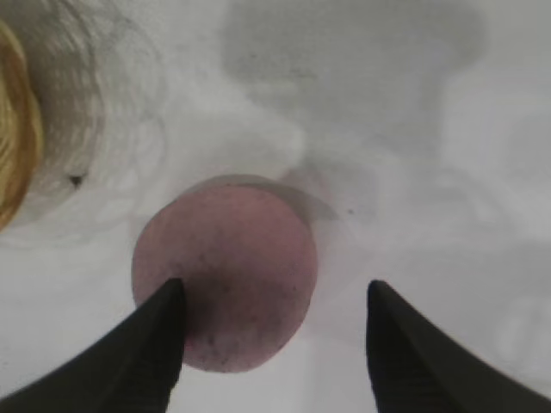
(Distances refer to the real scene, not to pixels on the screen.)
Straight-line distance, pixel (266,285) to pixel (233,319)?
around 1.3 cm
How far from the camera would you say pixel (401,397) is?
around 9.5 cm
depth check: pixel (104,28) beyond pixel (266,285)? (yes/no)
yes
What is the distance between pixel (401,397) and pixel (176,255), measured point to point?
around 7.0 cm
